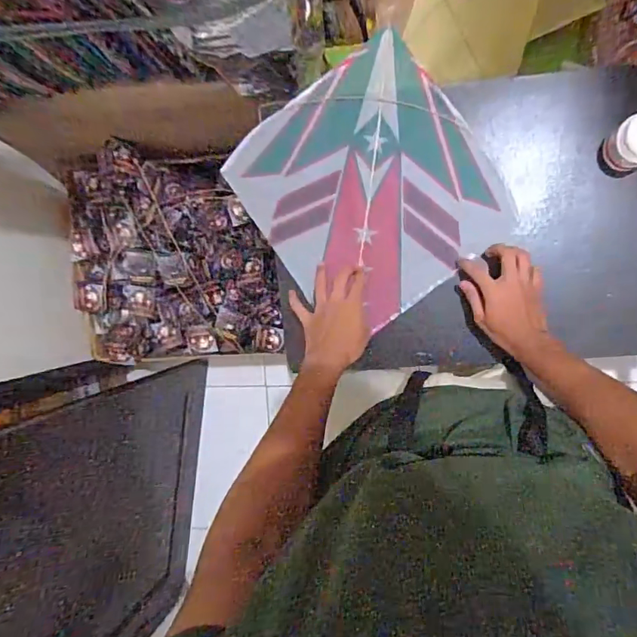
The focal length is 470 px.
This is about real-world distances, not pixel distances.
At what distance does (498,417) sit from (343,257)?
0.35m

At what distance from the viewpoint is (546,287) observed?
25.12 inches

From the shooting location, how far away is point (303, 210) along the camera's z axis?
0.72 m

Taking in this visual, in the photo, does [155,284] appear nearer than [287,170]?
No

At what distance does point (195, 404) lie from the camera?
1.58 metres

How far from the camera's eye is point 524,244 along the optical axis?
25.20 inches

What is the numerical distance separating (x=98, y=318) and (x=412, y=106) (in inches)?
33.12

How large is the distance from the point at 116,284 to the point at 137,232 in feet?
0.42

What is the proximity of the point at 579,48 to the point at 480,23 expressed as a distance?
0.31 m

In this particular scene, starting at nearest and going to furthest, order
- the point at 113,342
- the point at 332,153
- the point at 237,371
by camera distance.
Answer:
1. the point at 332,153
2. the point at 113,342
3. the point at 237,371

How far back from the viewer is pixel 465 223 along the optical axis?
25.98 inches

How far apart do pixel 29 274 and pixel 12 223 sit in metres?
0.11

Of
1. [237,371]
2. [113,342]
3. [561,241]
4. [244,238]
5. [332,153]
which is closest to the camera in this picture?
[561,241]

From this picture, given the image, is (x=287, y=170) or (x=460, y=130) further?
(x=287, y=170)

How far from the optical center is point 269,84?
0.75 meters

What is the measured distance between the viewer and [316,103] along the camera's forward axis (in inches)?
27.74

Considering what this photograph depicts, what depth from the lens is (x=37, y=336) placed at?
1.24 meters

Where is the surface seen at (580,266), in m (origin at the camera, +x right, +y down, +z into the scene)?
(0.389, -0.078, 0.634)

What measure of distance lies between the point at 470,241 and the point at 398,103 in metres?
0.22

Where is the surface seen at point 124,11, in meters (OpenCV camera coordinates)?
(-0.205, -0.342, 0.594)

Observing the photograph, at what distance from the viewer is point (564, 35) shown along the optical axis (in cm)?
112.4

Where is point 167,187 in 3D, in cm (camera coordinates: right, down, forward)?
(-29.3, -26.7, 105.6)

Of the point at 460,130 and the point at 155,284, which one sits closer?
the point at 460,130
